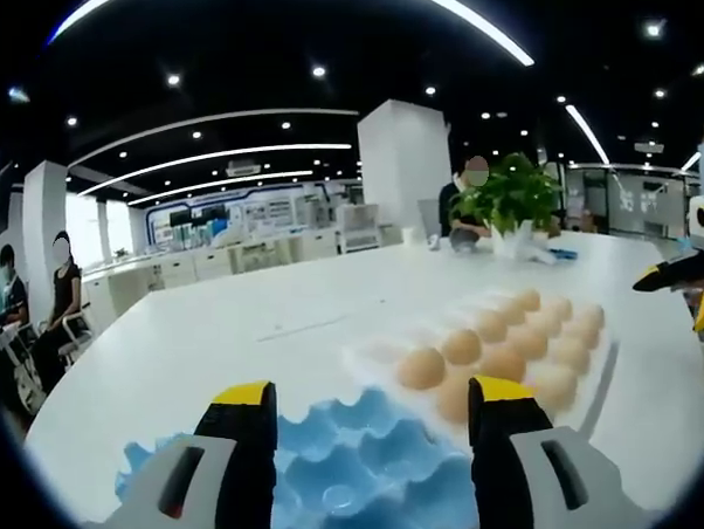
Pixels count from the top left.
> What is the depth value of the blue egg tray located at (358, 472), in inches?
4
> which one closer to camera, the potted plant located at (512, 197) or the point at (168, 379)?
point at (168, 379)
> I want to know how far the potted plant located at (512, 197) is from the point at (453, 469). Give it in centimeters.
68
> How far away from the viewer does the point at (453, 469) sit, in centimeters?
10
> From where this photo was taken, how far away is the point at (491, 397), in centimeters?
7
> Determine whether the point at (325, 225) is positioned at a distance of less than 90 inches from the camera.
no
